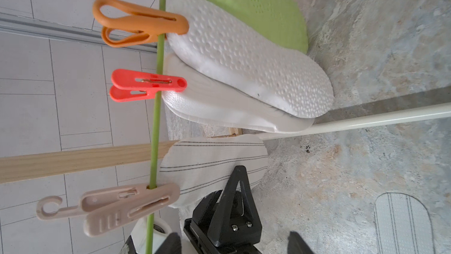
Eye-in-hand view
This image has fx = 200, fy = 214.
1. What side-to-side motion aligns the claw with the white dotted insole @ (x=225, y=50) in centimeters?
0.6 centimetres left
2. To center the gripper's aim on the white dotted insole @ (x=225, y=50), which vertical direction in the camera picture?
up
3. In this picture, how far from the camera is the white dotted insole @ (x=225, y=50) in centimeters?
around 15.4 centimetres
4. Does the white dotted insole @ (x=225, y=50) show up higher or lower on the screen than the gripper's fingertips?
higher
